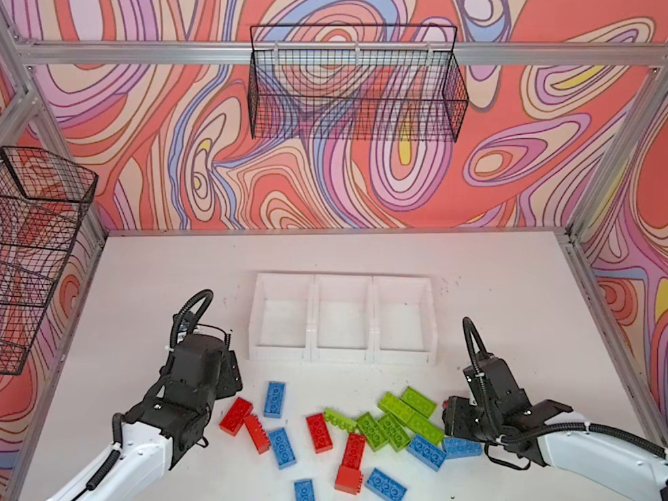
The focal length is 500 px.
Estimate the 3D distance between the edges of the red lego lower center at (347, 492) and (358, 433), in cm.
10.1
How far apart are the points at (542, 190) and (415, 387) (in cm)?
59.9
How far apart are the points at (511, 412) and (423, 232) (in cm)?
64.4
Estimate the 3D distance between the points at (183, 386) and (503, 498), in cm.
57.1
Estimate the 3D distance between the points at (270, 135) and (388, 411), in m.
0.630
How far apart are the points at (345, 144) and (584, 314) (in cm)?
64.5
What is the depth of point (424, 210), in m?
1.244
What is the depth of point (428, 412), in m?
0.933
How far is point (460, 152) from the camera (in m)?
1.130
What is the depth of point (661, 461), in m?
0.496
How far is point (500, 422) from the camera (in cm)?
70.1
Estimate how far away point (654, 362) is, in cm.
100.7
